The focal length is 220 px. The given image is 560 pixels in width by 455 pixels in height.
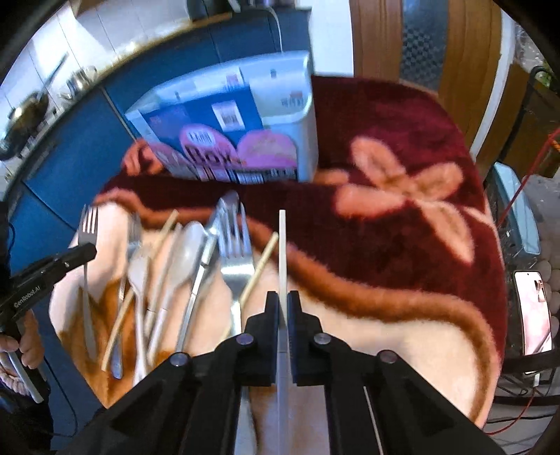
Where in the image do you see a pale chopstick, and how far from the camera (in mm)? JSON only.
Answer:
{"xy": [281, 252], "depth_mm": 138}

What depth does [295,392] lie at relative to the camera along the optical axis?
0.115 m

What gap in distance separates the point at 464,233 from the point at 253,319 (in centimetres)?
18.8

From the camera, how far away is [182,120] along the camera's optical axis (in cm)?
14.6

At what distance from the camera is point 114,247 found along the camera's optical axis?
20.7 centimetres

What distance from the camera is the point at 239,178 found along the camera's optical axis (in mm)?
211

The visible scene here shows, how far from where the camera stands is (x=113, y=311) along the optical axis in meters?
0.166

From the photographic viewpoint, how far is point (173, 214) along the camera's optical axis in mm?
202

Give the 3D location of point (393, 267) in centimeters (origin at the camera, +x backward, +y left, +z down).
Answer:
(-14.2, -8.4, 1.8)

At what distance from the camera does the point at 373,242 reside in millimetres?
154

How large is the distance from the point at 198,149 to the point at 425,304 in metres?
0.232

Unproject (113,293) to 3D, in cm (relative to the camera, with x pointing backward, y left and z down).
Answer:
(-17.7, 18.1, 5.4)

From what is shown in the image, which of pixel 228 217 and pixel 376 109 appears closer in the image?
pixel 228 217

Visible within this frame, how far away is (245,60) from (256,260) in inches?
7.22

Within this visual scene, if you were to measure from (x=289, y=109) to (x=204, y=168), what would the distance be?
0.108m

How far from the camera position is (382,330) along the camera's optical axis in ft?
0.407

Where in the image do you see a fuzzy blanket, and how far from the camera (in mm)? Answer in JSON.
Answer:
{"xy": [402, 252], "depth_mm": 146}

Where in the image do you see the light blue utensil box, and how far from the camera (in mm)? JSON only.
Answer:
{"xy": [280, 91], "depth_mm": 165}

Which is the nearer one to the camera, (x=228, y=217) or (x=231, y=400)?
(x=231, y=400)

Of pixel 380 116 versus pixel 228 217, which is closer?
pixel 228 217
